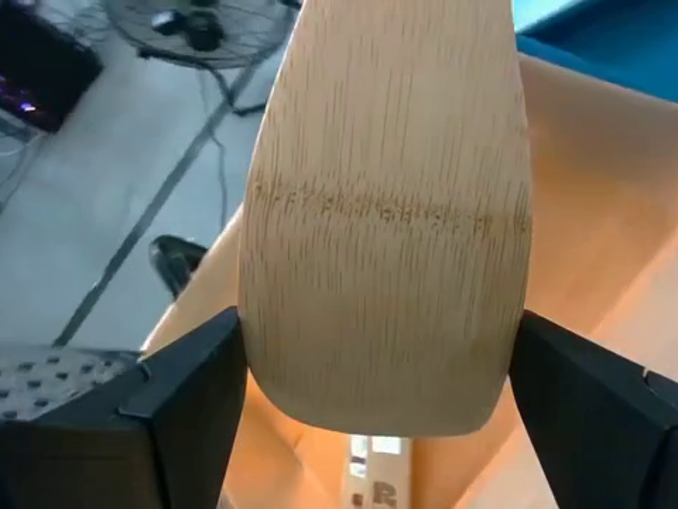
The blade at (383, 241) sits 4 in from the camera.
The distance between the lens and the surface at (109, 209) is 77 in.
The blade at (383, 241) and the surface at (117, 79) sit about 102 in from each other.
